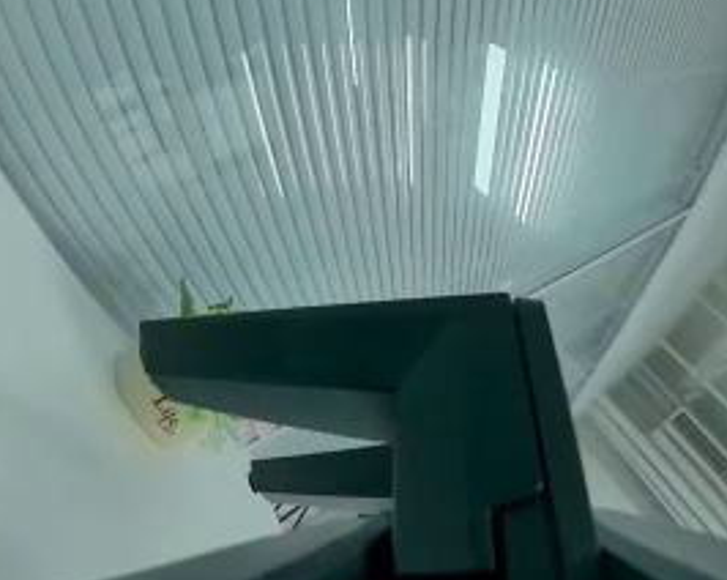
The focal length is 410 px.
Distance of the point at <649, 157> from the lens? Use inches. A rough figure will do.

Approximately 33 inches.

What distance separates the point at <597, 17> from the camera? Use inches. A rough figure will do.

The camera is 20 inches from the point at <597, 17>.

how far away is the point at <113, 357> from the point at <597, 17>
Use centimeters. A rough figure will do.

Roughly 81 centimeters in a straight line.

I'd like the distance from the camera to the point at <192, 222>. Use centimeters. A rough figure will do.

Roughly 51 centimeters from the viewpoint.

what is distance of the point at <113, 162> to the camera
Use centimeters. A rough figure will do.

42 centimeters.

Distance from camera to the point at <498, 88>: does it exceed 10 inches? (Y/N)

Y

